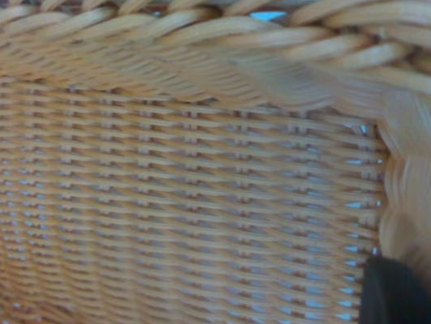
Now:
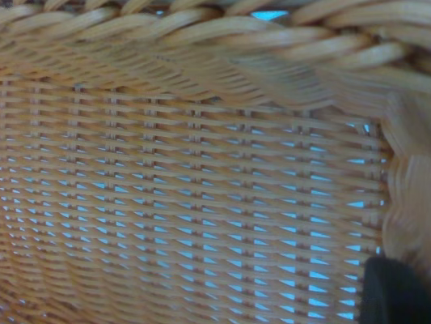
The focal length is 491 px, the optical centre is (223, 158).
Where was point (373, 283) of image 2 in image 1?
on the gripper
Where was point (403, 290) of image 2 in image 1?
on the gripper
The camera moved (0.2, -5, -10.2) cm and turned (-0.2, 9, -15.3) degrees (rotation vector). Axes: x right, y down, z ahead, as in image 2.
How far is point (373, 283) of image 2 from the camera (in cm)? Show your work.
In image 1: it moves with the camera, so can't triangulate
Estimated depth ≈ 11.5 cm
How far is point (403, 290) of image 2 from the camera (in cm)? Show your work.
In image 1: it moves with the camera, so can't triangulate
Estimated depth ≈ 10.4 cm
